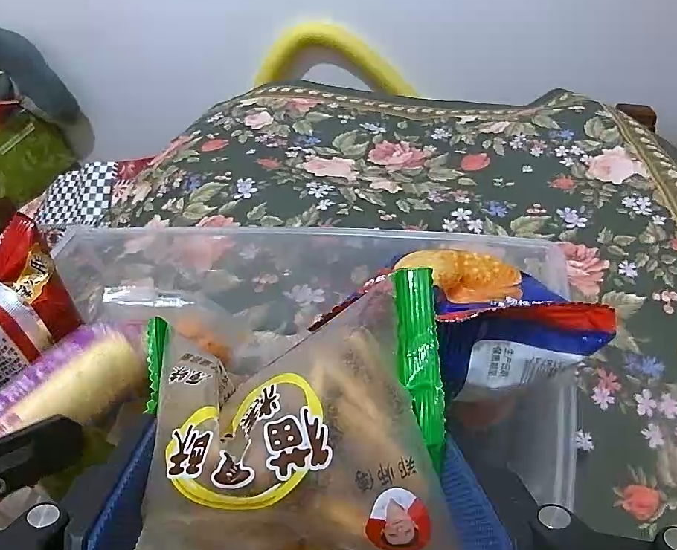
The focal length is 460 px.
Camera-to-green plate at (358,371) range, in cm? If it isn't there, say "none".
none
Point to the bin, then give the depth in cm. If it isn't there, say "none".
(555,415), 11.7 centimeters
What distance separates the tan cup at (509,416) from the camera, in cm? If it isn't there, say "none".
none
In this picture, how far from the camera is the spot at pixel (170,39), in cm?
roughly 121.1 centimeters
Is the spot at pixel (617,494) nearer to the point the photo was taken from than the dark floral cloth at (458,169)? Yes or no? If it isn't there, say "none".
yes
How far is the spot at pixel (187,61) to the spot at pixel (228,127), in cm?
roughly 98.9 centimeters
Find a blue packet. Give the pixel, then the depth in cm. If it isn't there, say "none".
(503,333), 11.6 centimeters
